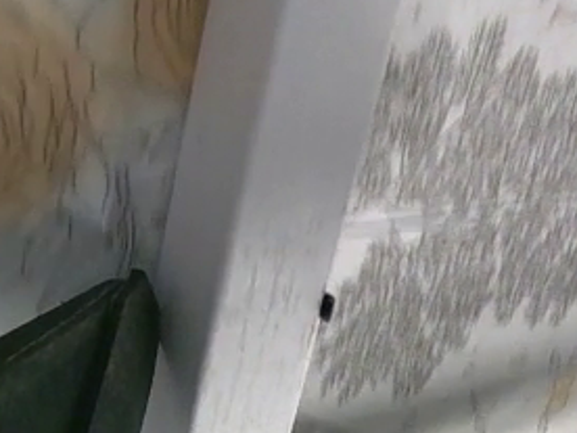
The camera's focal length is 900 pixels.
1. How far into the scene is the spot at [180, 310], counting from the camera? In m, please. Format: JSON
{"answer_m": 0.154}
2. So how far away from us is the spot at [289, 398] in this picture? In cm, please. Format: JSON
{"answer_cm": 16.6}
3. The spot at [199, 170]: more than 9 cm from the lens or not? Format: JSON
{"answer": true}
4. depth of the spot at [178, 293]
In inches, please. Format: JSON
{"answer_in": 6.1}
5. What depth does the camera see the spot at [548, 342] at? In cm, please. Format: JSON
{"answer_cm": 23.9}
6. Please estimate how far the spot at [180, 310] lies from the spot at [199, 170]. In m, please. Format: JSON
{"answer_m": 0.024}
